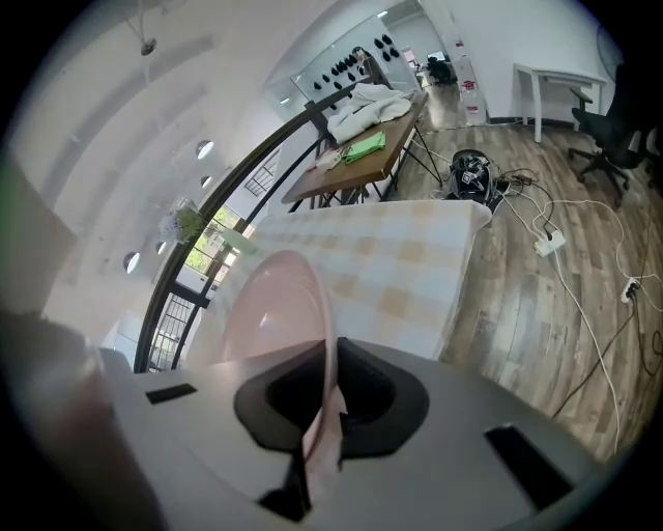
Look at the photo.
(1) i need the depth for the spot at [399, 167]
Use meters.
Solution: 1.590 meters
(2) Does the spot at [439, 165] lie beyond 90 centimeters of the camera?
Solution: yes
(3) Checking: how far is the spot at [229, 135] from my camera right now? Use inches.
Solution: 135.7 inches
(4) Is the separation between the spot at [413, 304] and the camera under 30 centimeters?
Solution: yes
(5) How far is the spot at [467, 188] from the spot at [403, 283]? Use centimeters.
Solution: 134.7 centimeters
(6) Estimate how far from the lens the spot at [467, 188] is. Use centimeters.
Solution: 91.8 centimeters
